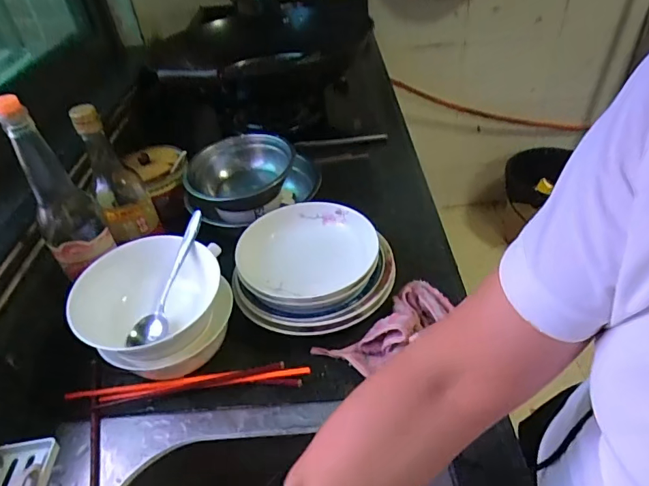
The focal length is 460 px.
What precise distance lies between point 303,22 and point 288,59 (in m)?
0.109

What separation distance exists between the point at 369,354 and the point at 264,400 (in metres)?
0.128

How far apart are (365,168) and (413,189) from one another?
0.111m

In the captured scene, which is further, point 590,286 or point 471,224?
point 471,224

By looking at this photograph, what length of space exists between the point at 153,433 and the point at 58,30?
954 millimetres

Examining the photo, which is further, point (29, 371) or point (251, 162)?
point (251, 162)

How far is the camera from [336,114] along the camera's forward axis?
1.101 metres

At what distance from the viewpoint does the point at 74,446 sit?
1.603 feet

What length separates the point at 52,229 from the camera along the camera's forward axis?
0.521 m

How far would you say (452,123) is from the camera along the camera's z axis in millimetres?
2016

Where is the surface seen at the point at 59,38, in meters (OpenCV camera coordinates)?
(-0.600, -0.464, 1.045)

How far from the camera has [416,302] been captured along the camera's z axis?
1.872ft

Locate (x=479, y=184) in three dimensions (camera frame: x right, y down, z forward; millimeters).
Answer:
(717, -273, 2130)

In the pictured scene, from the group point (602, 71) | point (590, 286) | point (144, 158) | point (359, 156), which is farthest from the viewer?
point (602, 71)

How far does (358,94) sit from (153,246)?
706 mm

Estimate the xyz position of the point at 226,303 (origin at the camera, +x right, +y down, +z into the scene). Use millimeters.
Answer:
(-131, 81, 616)

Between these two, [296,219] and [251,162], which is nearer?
[296,219]

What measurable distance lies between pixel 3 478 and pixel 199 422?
17.5cm

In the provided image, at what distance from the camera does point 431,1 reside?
1.738 m

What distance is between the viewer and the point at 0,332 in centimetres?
49.6

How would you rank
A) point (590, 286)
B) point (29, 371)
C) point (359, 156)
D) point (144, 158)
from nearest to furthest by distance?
point (590, 286)
point (29, 371)
point (144, 158)
point (359, 156)

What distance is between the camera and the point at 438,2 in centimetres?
175.8

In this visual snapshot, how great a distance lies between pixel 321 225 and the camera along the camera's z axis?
647 millimetres
